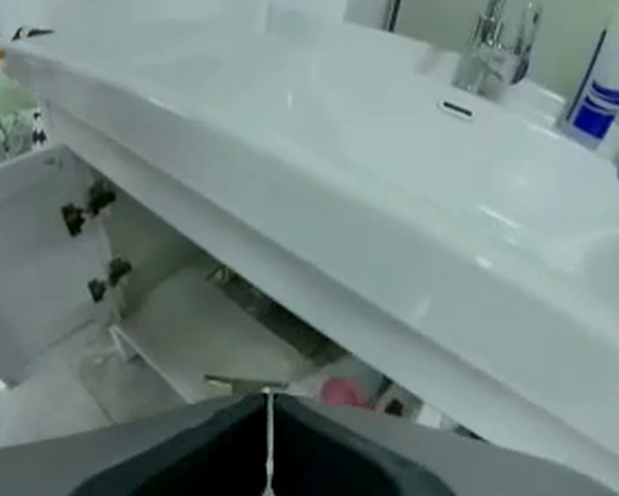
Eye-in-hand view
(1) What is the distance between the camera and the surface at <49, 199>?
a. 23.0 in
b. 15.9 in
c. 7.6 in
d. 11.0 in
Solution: b
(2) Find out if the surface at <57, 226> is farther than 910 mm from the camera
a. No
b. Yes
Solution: a
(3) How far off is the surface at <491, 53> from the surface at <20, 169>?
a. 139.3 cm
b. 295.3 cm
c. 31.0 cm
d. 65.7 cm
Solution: d
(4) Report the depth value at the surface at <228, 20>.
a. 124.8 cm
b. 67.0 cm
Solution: b
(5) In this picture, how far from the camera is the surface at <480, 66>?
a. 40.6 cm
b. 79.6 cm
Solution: a
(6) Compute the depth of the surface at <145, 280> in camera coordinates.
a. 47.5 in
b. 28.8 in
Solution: b
